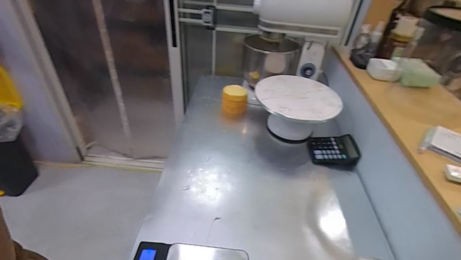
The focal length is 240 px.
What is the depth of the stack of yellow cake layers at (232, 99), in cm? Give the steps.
Edges: (234, 84), (234, 114)
Real size ≈ 12.2 cm
Size in pixels = 114 − 84 = 30 px
Depth = focal length × real size ÷ size in pixels = 240 × 12.2 ÷ 30 = 97.6 cm
